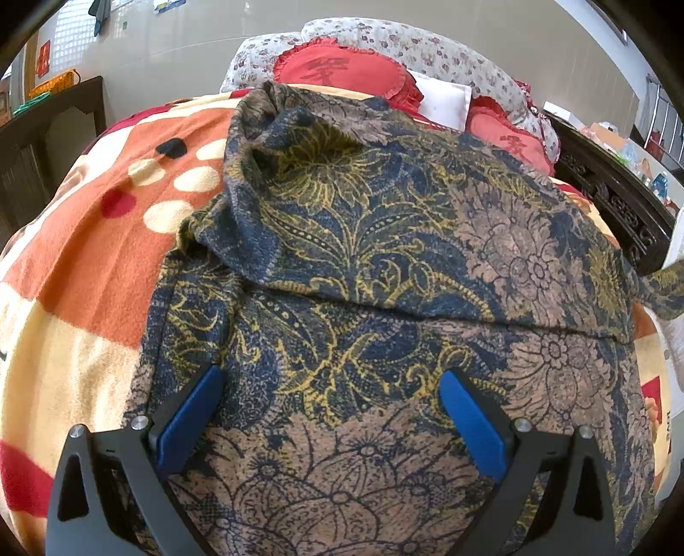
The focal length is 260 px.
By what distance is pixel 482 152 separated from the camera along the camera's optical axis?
239 mm

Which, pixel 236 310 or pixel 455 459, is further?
pixel 236 310

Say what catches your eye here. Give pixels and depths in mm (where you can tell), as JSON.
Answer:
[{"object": "cloth", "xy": [364, 240], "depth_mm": 155}, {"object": "blanket", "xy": [86, 240]}]

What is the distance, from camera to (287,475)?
0.080 m

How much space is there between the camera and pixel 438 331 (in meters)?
0.128

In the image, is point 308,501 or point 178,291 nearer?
point 308,501

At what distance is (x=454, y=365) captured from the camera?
11.7 centimetres

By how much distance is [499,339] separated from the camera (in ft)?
0.423

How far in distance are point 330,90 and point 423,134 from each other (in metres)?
0.253

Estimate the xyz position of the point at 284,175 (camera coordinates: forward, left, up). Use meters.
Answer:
(0.177, 0.034, 0.086)

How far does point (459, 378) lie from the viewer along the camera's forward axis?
0.097 meters

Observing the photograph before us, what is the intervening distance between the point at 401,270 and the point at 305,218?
67 millimetres

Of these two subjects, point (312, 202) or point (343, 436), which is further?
point (312, 202)

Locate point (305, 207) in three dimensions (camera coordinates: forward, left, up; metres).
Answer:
(0.165, 0.017, 0.055)

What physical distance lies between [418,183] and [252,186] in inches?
4.93

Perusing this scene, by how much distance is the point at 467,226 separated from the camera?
17.5 centimetres

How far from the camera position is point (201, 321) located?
0.115 m

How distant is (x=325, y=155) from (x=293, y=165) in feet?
0.087
